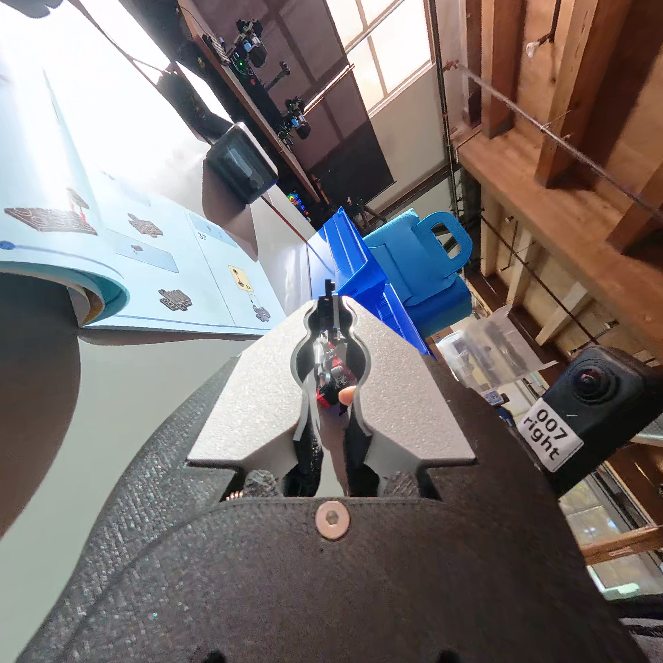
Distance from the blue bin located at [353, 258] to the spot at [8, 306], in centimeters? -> 35.6 centimetres
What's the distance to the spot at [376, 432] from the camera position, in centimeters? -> 7.0 centimetres
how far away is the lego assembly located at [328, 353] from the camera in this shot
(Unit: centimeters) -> 30.3 centimetres
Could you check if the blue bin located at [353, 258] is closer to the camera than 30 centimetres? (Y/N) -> N
